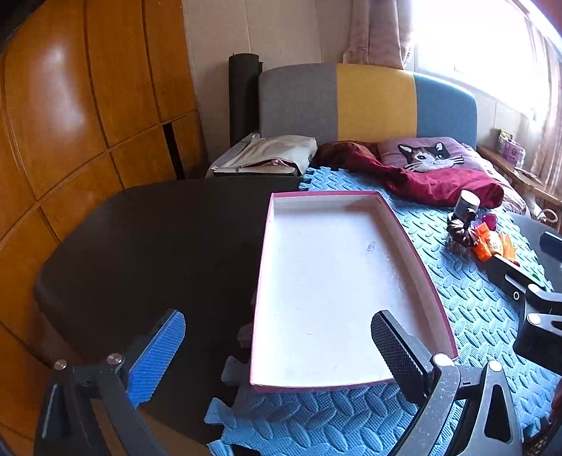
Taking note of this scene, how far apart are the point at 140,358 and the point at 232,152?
84.8 centimetres

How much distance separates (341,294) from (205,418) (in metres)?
0.193

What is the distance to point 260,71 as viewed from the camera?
1.006m

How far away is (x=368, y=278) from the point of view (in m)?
0.248

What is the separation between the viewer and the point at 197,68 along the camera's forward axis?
1089 millimetres

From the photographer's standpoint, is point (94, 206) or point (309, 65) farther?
point (309, 65)

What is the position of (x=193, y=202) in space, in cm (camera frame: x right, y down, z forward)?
(-20.4, -6.1, 49.2)

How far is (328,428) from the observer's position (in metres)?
0.125

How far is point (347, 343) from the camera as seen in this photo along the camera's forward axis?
187 millimetres

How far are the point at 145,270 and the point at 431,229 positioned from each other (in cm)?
48.9

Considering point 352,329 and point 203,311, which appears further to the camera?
point 203,311

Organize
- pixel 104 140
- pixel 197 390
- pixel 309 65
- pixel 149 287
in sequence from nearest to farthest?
1. pixel 197 390
2. pixel 149 287
3. pixel 104 140
4. pixel 309 65

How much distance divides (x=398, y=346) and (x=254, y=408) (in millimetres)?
148

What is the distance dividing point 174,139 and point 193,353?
118.1cm

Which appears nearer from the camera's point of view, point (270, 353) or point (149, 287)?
point (270, 353)

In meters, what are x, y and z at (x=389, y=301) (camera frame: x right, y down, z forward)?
(0.121, 0.080, 0.219)

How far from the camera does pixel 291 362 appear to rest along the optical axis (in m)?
0.178

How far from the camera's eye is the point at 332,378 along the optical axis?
161 millimetres

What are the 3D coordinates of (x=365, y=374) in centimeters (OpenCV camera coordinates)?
(7.7, 13.0, 15.9)

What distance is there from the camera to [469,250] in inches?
10.64

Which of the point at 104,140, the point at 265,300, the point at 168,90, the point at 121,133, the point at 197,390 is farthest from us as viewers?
the point at 168,90

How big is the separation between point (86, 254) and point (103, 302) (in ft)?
0.701

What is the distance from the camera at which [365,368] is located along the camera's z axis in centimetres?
16.4
